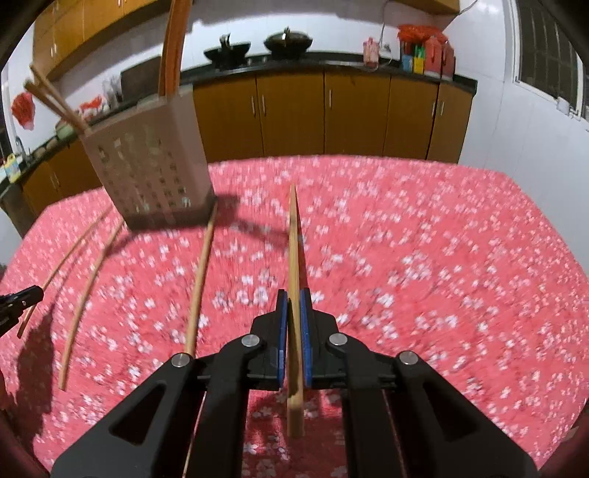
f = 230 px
(1) Which of these is closer to the viewer: the spot at column 187, row 324 or the spot at column 403, row 101?
Options: the spot at column 403, row 101 | the spot at column 187, row 324
Solution: the spot at column 187, row 324
(2) How far is the spot at column 389, row 260 from me, looking through this camera?
Options: 7.8 inches | 5.1 inches | 11.9 inches
Solution: 7.8 inches
(3) Camera distance of the spot at column 327, row 163?
Options: 27.5 inches | 6.5 inches | 13.4 inches | 3.2 inches
Solution: 13.4 inches
(4) how far away is the spot at column 117, row 322 from the camera in this shot
Options: 3.9 inches | 6.0 inches
Solution: 6.0 inches
(5) Camera-to-spot at column 232, row 90 range?
Options: 41.1 inches | 79.2 inches
Solution: 41.1 inches
(6) The spot at column 384, row 103 — depth?
Options: 91.3 inches | 182.9 inches | 45.5 inches | 366.6 inches
Solution: 45.5 inches
(7) Find the real distance, not the image one, between the spot at column 187, row 324 and the spot at column 389, row 260.
Options: 14.3 inches | 7.2 inches | 28.5 inches
Solution: 7.2 inches
